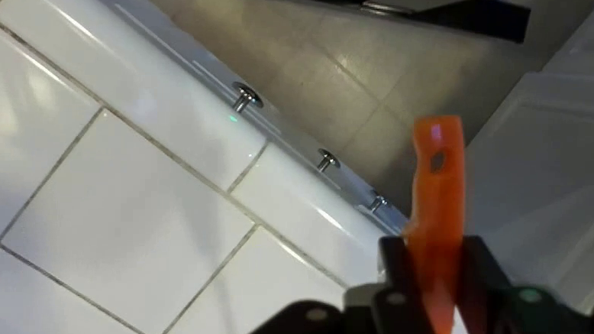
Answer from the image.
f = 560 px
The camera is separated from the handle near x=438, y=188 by 15 cm.
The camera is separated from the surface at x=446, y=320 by 15 cm.
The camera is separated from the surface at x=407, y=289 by 13 cm.
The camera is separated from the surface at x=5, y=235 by 34 cm.
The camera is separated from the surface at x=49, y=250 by 34 cm.
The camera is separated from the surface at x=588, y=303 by 64 cm.
